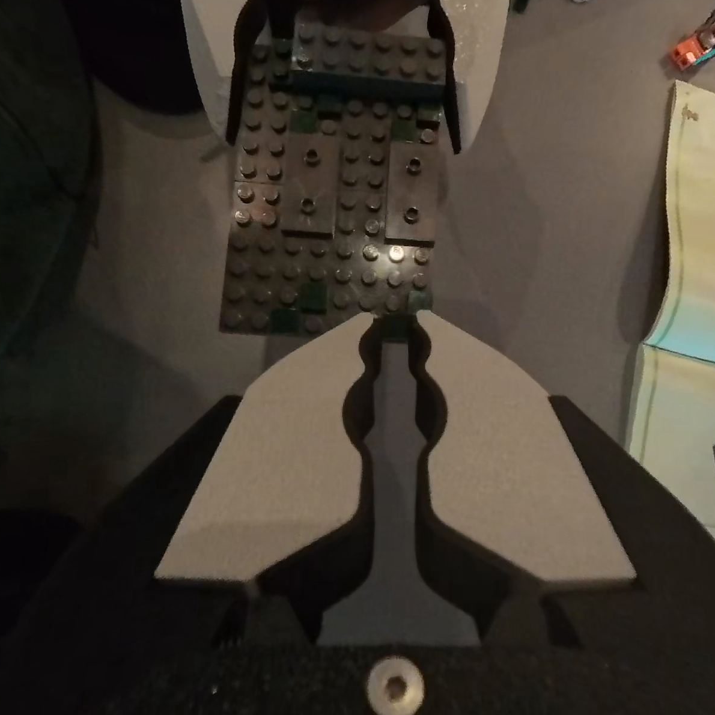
depth of the surface at (641, 76)
I need it in centimeters. Answer in JSON. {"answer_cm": 31.0}
What's the camera's distance to the surface at (344, 490) (centimeters)? Answer in JSON. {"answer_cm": 7.6}
Who is nearer to the camera, the surface at (255, 359) or the surface at (593, 635)? Answer in JSON. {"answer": "surface at (593, 635)"}
Depth of the surface at (605, 586) from the viewer (centimeters)? Answer in JSON. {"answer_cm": 6.1}
The surface at (673, 110): more than 60 centimeters from the lens or not? Answer in JSON. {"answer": false}
Depth of the surface at (714, 547) from the viewer (centimeters)? Answer in JSON. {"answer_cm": 6.4}
How far is the surface at (641, 76) away from the surface at (714, 547) (centimeters)? Answer in JSON. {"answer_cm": 36.0}
